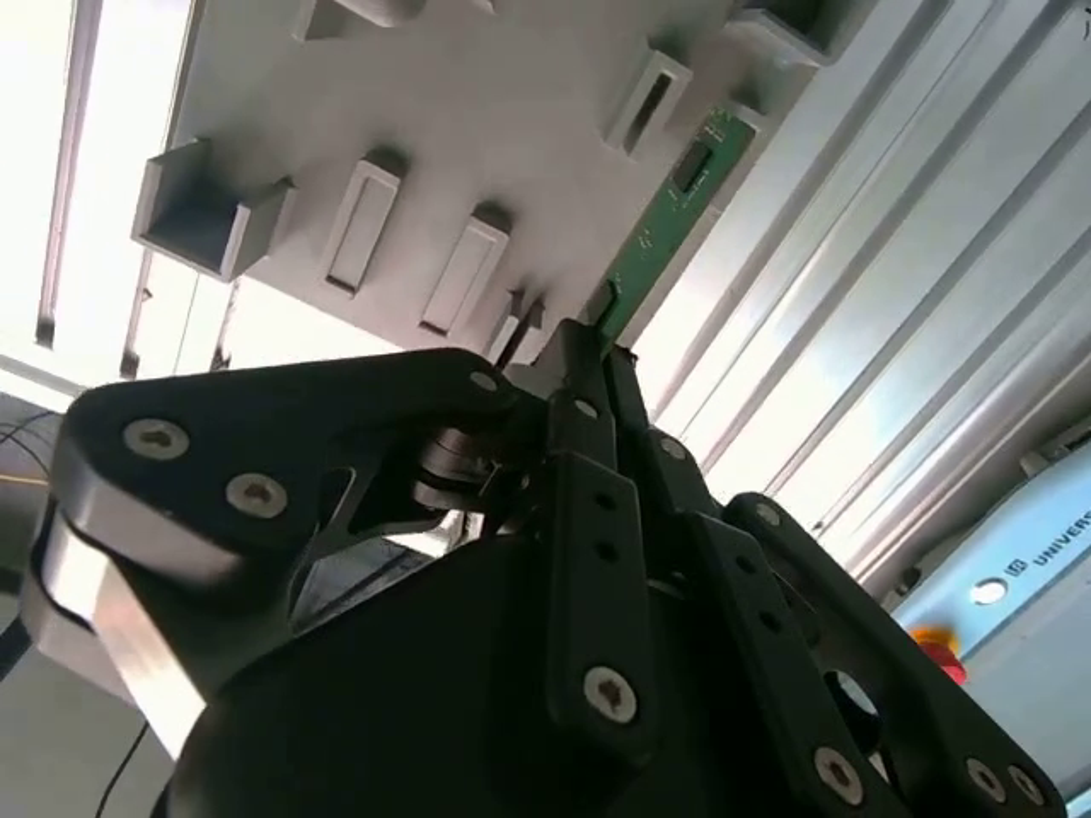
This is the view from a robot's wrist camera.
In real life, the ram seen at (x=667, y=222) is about 56 mm long.
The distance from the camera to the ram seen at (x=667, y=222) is 158 mm.
